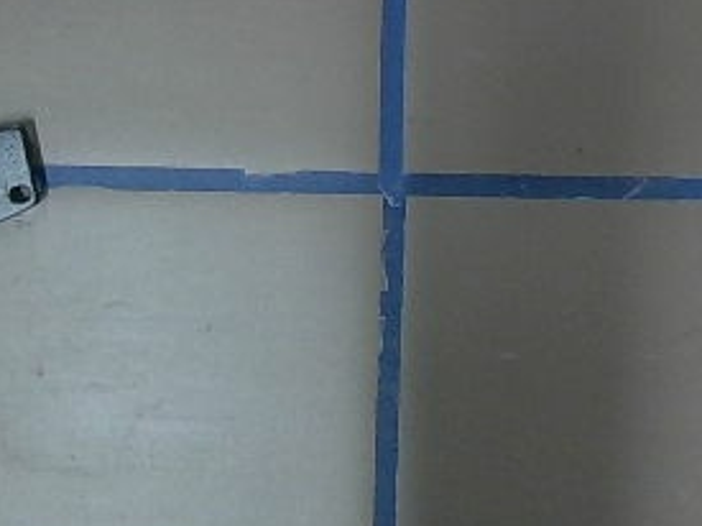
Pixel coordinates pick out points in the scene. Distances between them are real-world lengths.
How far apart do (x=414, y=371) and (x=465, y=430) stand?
0.035 m

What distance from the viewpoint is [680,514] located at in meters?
0.531

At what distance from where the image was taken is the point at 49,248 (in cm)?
50.7

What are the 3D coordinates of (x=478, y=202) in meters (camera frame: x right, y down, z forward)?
(0.055, -0.026, 0.508)

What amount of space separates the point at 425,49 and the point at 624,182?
0.102 meters

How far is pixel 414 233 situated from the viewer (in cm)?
50.9

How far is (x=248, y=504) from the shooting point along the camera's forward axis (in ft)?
1.729

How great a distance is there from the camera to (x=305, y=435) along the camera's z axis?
0.523 metres

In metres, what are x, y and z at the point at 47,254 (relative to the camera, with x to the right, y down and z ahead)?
(-0.131, -0.004, 0.508)

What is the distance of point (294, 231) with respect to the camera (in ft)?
1.667

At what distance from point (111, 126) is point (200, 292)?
0.264 feet

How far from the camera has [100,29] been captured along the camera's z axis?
0.493m

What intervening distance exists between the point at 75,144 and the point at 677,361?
0.276 m

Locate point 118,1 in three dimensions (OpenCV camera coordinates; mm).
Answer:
(-97, -110, 491)

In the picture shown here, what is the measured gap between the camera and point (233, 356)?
51.6 centimetres

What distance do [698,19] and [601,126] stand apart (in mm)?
59

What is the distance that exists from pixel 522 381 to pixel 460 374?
27 mm

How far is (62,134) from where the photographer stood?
500 mm
